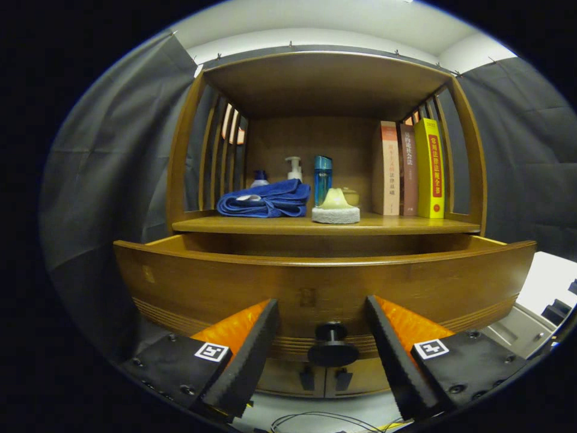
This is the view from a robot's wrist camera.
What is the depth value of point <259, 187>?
It's 443 mm away.

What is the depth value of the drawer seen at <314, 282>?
It's 139 mm away.

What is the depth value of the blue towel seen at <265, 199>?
It's 382 mm away.

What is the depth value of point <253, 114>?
It's 593 mm away.

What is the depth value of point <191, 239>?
It's 326 mm away.

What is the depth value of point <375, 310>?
It's 108 mm away.

